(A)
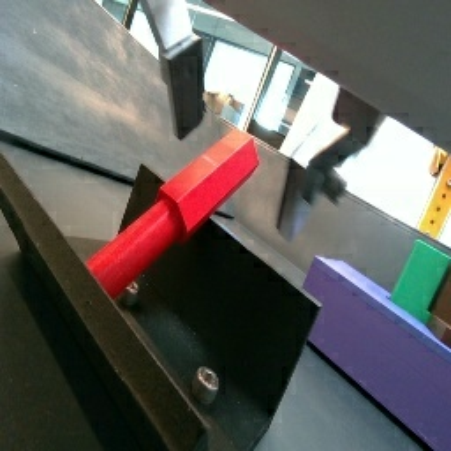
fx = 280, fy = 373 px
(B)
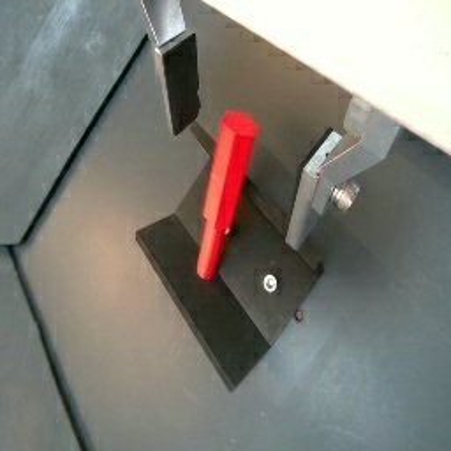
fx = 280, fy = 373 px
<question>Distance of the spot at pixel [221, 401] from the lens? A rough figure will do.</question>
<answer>0.21 m</answer>
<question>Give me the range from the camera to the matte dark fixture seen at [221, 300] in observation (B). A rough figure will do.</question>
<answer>0.21 m</answer>
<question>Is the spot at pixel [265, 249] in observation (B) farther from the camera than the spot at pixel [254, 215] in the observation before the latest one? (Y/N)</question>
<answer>N</answer>
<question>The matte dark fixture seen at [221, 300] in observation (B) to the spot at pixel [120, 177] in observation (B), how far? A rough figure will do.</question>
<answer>0.16 m</answer>
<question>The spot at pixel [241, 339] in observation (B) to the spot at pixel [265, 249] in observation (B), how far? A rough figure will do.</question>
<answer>0.05 m</answer>
